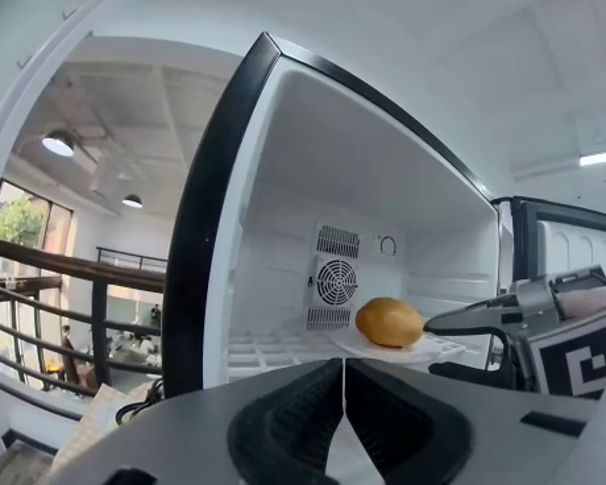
- camera to the food distance pls
Answer in a sentence. Not visible? Then just say 'NOT_FOUND'.
- The depth of the food is 21.5 centimetres.
- Give the depth of the fan grille relative to the camera. Answer in a sentence. Not visible? Then just say 'NOT_FOUND'.
- The depth at the fan grille is 34.9 centimetres.
